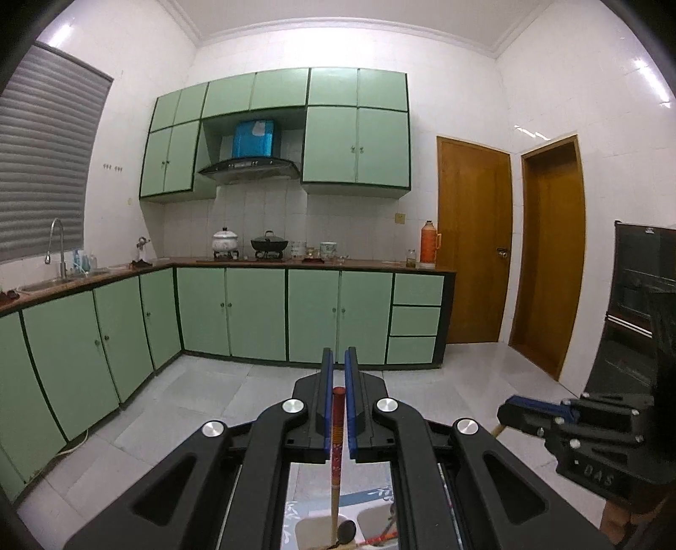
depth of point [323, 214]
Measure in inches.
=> 86.7 in.
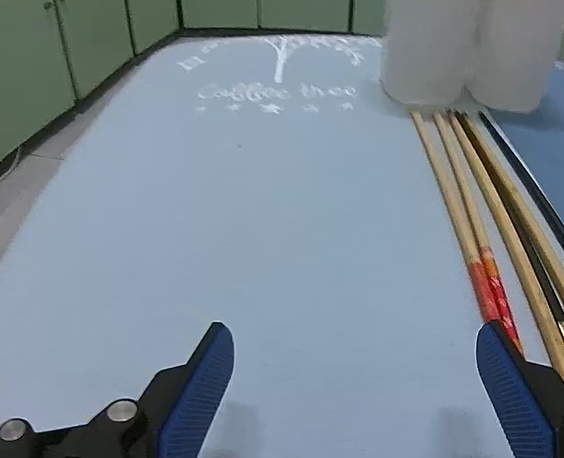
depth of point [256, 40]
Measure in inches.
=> 16.3 in.
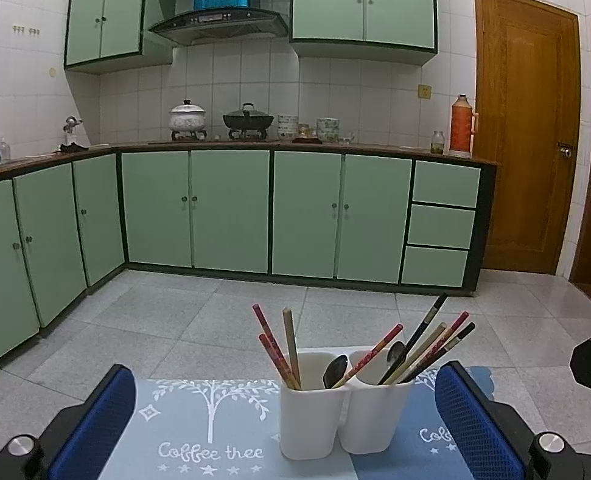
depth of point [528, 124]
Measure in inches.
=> 84.6 in.
